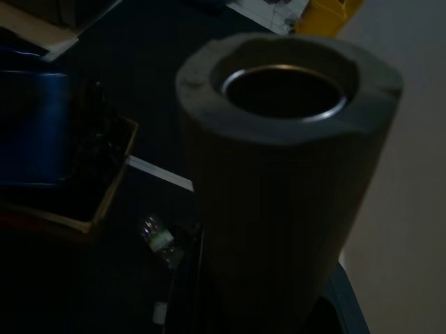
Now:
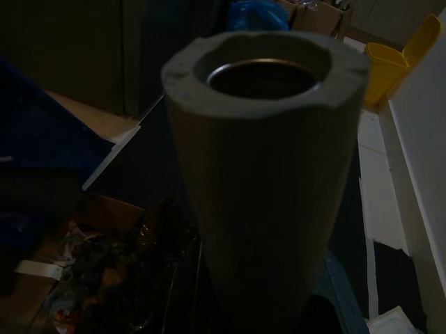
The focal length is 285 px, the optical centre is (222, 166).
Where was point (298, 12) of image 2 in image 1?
out of view
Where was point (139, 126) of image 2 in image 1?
[77, 39]
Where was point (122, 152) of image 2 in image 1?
[57, 60]
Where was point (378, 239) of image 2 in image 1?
hidden
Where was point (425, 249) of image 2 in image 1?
hidden
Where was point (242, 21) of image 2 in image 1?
out of view
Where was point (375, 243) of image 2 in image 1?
hidden
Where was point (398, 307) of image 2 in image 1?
hidden
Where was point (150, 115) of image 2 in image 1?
[89, 30]
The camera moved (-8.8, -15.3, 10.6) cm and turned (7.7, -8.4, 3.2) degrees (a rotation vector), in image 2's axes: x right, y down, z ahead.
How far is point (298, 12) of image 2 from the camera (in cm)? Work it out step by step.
Match in image 1: out of view, so can't triangulate
Depth by eye ≈ 153.1 cm
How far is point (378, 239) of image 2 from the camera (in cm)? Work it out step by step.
Match in image 1: hidden, so can't triangulate
Depth by eye ≈ 100.1 cm
